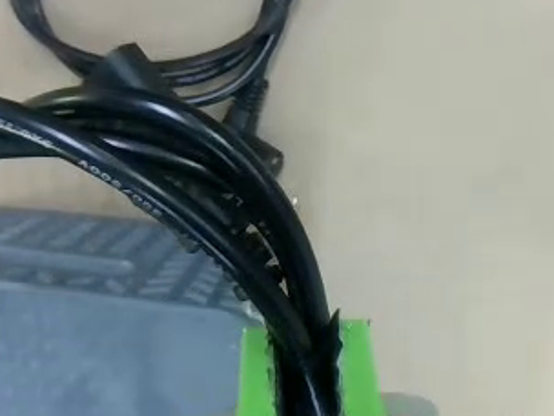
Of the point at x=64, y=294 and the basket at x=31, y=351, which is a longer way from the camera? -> the basket at x=31, y=351
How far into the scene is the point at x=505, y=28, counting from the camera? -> 0.319 m
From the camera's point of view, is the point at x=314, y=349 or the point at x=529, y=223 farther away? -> the point at x=529, y=223
